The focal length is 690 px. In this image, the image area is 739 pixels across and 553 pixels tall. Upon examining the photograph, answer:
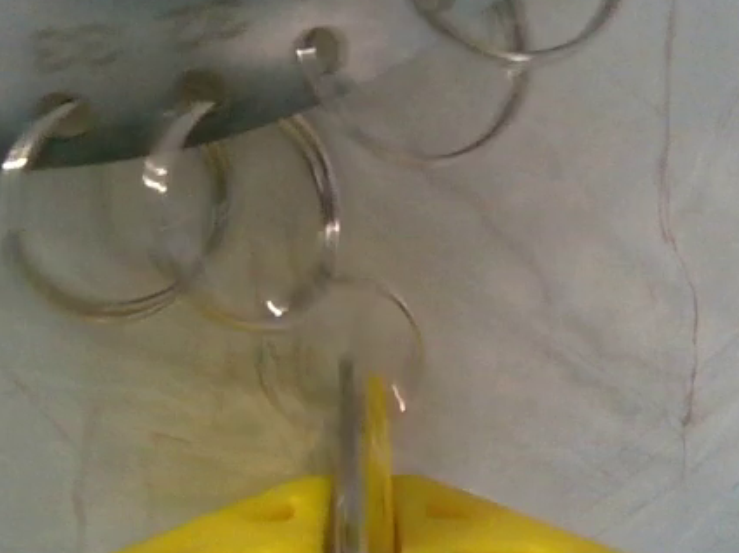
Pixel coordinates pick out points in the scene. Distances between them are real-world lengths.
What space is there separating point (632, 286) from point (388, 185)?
0.131 feet

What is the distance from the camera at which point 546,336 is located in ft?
0.309

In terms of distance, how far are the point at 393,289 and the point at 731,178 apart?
4.7 cm

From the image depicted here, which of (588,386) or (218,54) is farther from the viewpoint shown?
(588,386)

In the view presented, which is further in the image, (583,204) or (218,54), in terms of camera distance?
(583,204)

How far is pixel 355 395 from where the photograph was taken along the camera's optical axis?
0.293 feet

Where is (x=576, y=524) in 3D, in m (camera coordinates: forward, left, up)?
(0.116, -0.035, -0.041)

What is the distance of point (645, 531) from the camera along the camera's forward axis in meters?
0.123

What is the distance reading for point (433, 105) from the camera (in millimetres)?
74

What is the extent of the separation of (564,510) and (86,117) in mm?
94

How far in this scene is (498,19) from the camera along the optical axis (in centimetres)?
7.1

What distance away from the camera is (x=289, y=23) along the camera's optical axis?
65mm

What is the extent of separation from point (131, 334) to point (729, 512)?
112 mm

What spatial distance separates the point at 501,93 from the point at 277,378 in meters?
0.043

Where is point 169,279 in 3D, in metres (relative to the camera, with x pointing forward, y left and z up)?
(0.074, 0.022, 0.000)

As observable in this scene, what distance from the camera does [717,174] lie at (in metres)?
0.089

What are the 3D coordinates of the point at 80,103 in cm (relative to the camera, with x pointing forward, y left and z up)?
(6.3, 2.7, 1.6)

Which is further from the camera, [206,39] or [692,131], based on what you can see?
[692,131]

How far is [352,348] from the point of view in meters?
0.086

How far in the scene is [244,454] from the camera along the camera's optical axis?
89mm
